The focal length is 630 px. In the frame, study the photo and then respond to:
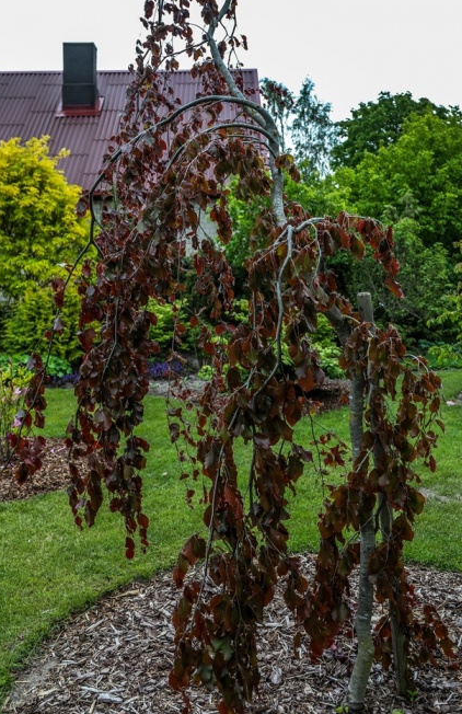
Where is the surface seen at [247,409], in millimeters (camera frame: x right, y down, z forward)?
(37, 115, 1398)

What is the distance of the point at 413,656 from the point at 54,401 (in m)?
6.07

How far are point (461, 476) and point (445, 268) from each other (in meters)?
6.92

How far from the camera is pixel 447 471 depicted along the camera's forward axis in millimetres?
4910

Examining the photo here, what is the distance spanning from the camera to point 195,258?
81.9 inches

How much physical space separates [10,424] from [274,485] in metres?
3.98

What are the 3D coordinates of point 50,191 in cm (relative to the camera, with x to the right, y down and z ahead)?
(-265, -244, 912)

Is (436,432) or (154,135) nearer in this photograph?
(154,135)

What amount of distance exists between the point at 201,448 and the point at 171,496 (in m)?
2.98

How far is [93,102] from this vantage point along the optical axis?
13801 mm

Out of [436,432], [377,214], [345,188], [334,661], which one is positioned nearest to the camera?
[334,661]

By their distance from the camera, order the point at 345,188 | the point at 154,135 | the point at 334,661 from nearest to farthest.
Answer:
1. the point at 154,135
2. the point at 334,661
3. the point at 345,188

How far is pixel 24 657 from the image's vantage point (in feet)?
8.52

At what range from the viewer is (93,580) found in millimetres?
3215

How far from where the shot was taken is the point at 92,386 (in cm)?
185

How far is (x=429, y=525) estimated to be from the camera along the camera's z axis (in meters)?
3.87

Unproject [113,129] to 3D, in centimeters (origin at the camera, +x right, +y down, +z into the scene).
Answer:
(-252, -487, 1329)

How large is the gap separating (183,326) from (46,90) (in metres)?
14.5

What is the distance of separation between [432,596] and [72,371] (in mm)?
6888

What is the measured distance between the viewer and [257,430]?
1533 mm

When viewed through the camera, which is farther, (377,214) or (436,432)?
(377,214)

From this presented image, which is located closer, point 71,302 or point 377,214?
point 71,302

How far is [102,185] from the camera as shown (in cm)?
1181
